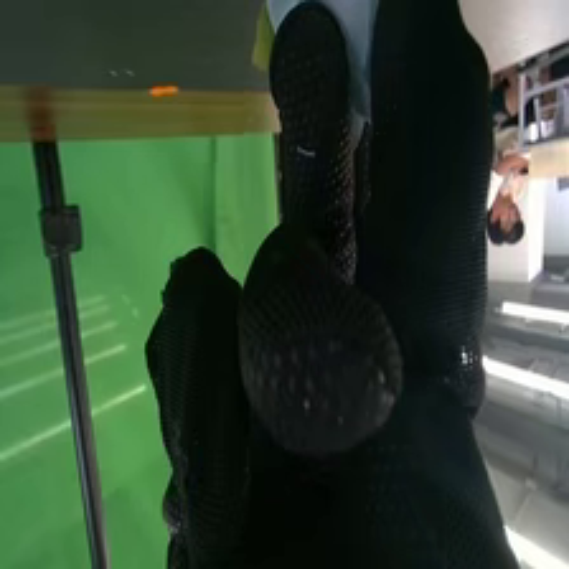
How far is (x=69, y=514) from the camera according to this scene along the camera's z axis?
102.3cm

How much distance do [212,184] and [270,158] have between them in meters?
0.328

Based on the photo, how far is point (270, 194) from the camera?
145.6 cm

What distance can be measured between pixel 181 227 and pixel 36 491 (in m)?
0.703

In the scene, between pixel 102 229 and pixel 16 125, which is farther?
pixel 102 229

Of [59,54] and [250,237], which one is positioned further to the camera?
[250,237]

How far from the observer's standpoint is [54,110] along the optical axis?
0.776ft

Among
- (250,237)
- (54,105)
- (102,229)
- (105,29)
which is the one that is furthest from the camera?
(250,237)

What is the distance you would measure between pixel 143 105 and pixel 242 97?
0.310 ft

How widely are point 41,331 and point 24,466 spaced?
0.253 meters

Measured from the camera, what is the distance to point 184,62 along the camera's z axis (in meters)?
0.211

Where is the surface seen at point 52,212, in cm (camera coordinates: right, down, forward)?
(-25.9, -4.4, 31.4)

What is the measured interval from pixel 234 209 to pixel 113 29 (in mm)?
1192

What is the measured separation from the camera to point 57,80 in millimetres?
198

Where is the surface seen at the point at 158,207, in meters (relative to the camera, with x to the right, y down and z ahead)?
(-0.506, -0.167, 1.126)

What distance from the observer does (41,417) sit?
37.99 inches

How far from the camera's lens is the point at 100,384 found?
1038 mm

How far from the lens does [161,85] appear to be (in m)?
0.236

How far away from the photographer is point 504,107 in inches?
84.24

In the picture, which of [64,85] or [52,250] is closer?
[64,85]

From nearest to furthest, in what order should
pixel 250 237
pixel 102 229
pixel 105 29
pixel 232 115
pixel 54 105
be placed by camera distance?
pixel 105 29, pixel 54 105, pixel 232 115, pixel 102 229, pixel 250 237

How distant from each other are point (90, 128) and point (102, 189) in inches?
33.98

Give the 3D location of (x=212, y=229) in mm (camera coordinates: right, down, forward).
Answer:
(-332, -131, 1268)
